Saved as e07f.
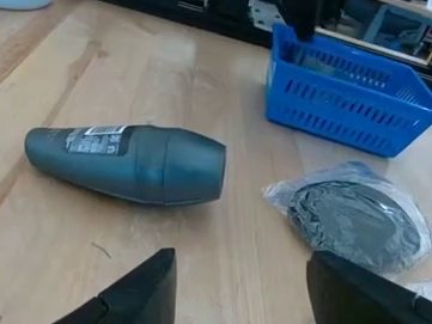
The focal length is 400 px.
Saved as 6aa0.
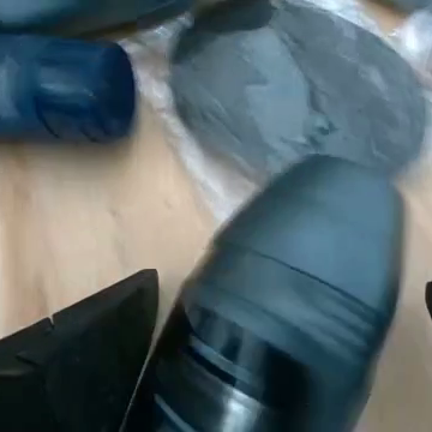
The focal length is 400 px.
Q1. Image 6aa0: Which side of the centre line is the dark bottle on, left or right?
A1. right

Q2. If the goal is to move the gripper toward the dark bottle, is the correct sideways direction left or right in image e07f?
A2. left

